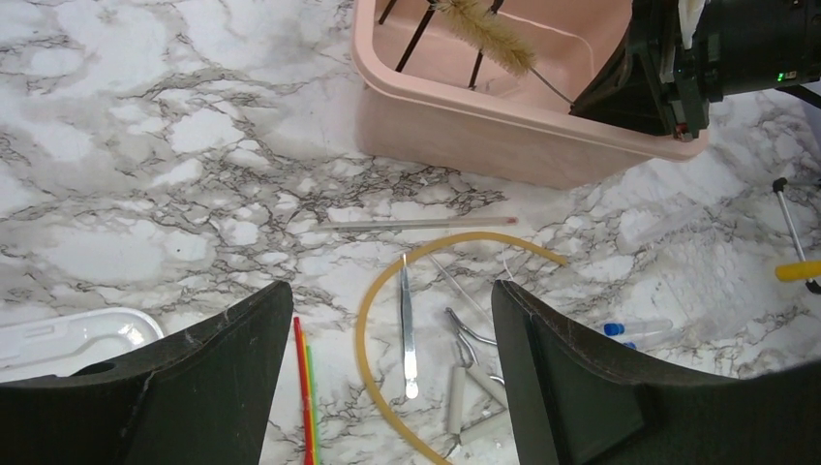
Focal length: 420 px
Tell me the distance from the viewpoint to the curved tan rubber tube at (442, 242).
The curved tan rubber tube at (442, 242) has a depth from the camera of 39.6 cm.
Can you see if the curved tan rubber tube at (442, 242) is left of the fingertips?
no
